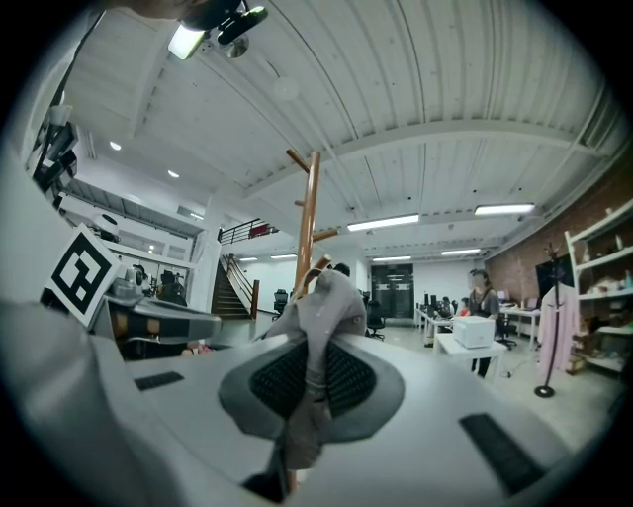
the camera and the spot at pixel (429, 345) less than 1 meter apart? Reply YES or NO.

NO

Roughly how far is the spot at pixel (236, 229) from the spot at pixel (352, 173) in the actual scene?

Just about 5.8 meters.

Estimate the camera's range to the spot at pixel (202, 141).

1.3 meters or so.

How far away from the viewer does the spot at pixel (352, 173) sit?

Around 1.9 meters.

